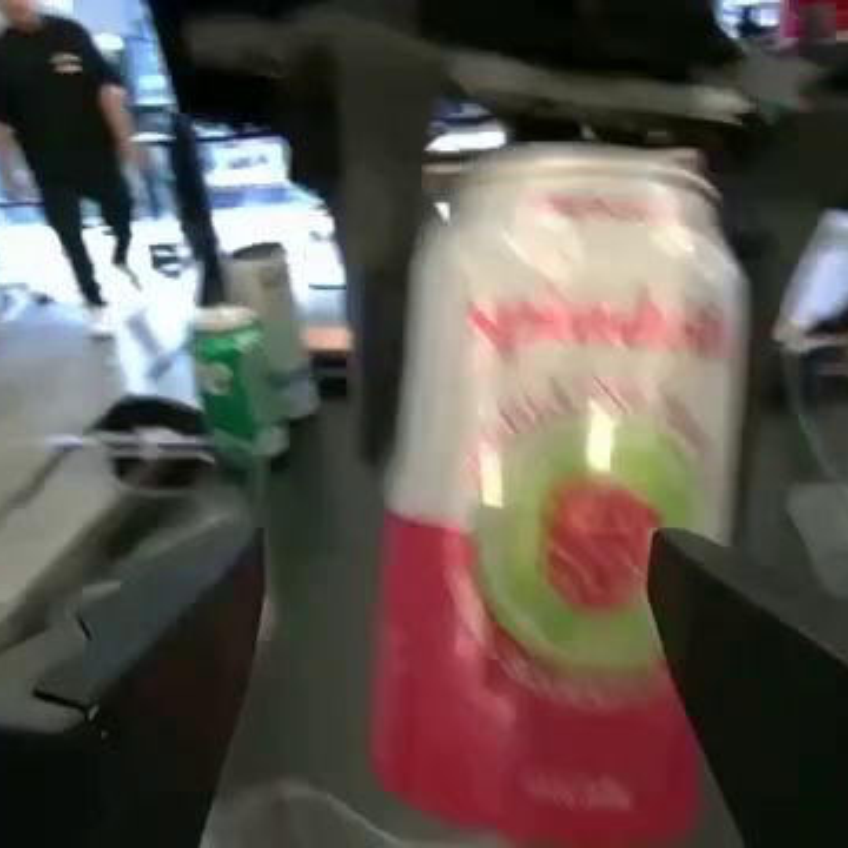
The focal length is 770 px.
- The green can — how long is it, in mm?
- 122 millimeters
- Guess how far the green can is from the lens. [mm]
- 613 millimeters
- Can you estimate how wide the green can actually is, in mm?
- 56 millimeters
